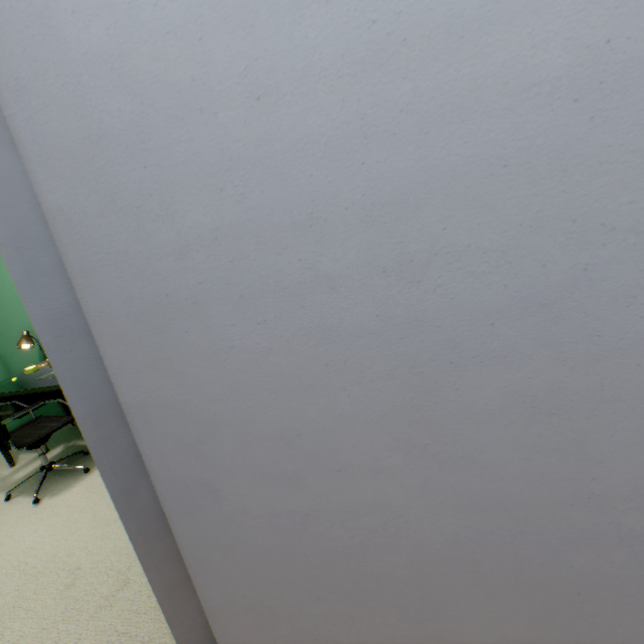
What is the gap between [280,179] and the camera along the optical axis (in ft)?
1.66

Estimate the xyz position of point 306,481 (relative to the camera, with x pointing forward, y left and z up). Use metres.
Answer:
(0.67, 0.03, -0.33)

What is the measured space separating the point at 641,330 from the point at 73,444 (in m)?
4.14

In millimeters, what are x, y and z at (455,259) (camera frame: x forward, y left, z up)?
(502, -208, 98)

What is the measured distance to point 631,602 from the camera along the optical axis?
2.11 ft

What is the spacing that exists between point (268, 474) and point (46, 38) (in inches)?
32.9

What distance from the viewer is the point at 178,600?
3.70 ft

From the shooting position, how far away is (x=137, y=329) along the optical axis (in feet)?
2.03

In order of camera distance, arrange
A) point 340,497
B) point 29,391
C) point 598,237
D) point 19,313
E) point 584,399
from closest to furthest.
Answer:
point 598,237
point 584,399
point 340,497
point 29,391
point 19,313

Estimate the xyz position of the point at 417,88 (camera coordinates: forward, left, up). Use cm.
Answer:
(45, -13, 32)

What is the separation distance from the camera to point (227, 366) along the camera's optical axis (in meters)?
0.62

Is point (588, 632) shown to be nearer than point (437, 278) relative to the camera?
No

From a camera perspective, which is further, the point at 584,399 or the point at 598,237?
the point at 584,399

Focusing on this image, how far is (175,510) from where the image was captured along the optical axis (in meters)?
0.75

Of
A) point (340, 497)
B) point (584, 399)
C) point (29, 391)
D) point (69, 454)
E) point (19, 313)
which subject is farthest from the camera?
point (19, 313)

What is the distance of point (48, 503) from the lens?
2.37 m

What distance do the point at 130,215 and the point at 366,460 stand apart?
624mm

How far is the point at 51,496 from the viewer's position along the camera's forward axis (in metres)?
2.44

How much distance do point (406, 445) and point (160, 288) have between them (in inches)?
21.4

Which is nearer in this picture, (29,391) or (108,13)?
(108,13)

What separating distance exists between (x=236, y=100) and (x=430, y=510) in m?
0.81

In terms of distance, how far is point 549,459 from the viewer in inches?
22.8

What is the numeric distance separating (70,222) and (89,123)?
0.56 ft
